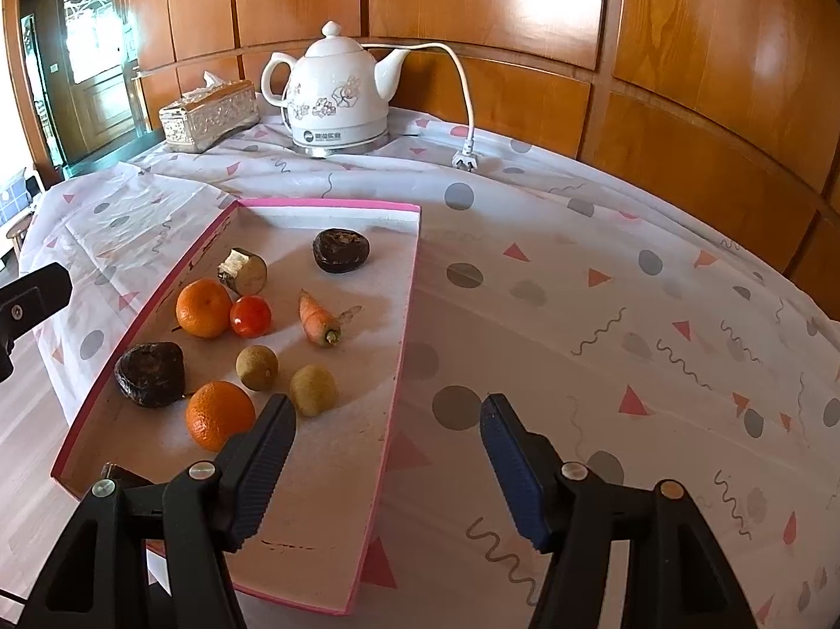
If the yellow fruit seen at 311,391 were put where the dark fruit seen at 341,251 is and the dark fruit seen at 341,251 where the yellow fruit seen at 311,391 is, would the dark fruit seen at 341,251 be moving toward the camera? yes
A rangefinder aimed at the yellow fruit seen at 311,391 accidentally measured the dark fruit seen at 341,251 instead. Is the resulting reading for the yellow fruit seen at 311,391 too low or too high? too high
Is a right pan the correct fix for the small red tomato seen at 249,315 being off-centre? no
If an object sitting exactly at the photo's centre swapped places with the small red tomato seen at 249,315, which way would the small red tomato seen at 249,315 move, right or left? right
